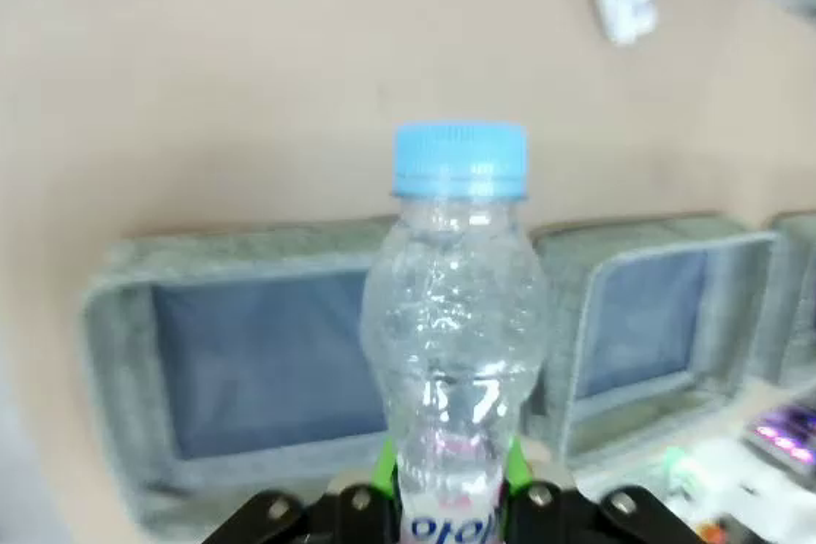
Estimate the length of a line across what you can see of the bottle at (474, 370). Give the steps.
Actual size ≈ 3.6 cm
Edges: (373, 370), (538, 370)
Apparent size = 538 - 373 = 165 px
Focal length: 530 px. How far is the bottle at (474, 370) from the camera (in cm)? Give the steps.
Depth = focal length × actual size / apparent size = 530 × 3.6 / 165 = 11.6 cm
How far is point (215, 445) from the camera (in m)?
0.42
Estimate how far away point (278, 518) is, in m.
0.10
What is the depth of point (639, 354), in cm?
55.1
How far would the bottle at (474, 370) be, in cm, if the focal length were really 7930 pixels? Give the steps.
Depth = focal length × actual size / apparent size = 7930 × 3.6 / 165 = 173.0 cm
